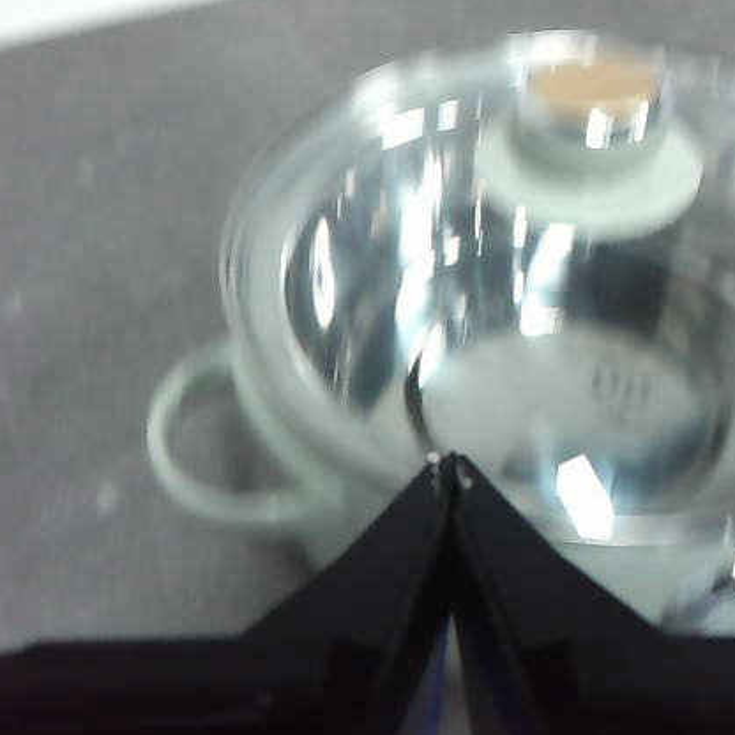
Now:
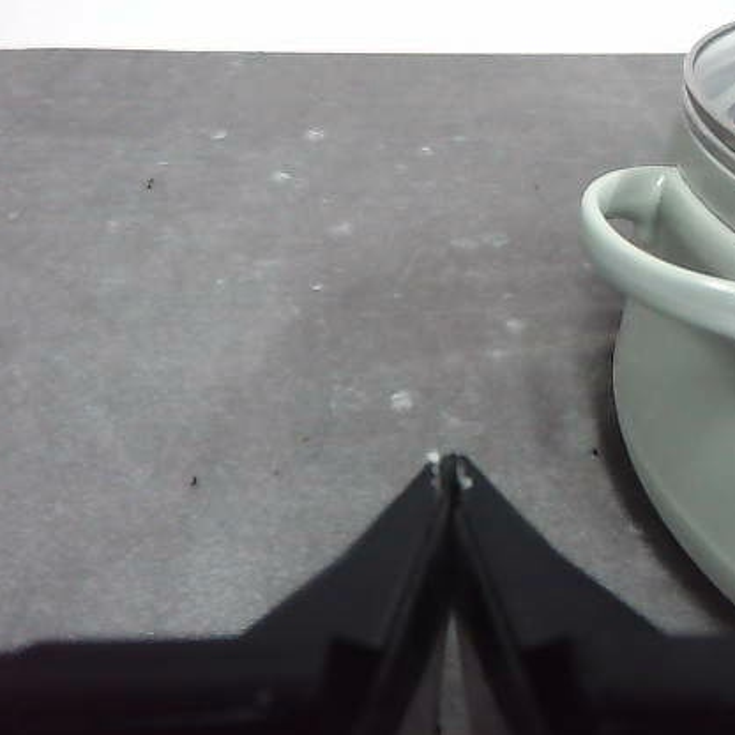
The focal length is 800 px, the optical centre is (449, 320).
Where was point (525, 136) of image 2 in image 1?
[188, 127]
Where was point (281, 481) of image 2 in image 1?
[8, 629]
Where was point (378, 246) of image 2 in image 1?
[56, 320]
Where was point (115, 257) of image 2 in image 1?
out of view
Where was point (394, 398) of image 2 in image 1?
[99, 503]
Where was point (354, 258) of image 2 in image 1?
[33, 343]
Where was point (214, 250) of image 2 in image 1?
out of view
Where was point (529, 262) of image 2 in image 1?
[206, 299]
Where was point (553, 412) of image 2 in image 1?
[242, 471]
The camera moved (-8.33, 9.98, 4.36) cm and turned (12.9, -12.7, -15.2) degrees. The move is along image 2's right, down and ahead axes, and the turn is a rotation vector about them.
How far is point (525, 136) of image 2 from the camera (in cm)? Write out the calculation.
Match in image 1: (188, 127)
Lens distortion: small
Corrected for the turn = (188, 127) rotated by (-12.9, 12.7, 15.2) degrees = (410, 279)
Disparity in y = 279 - 136 = 143 px
Pixels from centre = 279 - 320 = -41 px
Depth = (focal length * move down - pixels from centre * move ahead) / disparity = (800 * 9.98 - (-41) * 4.36) / 143 = (7984 - (-178.76)) / 143 = 8162.76 / 143 = 57.1 cm
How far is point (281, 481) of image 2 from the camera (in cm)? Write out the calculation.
Match in image 1: (8, 629)
Lens distortion: small
Corrected for the turn = (8, 629) rotated by (-12.9, 12.7, 15.2) degrees = (100, 701)
Disparity in y = 701 - 481 = 220 px
Pixels from centre = 701 - 320 = 381 px
Depth = (focal length * move down - pixels from centre * move ahead) / disparity = (800 * 9.98 - 381 * 4.36) / 220 = (7984 - 1661.16) / 220 = 6322.84 / 220 = 28.7 cm
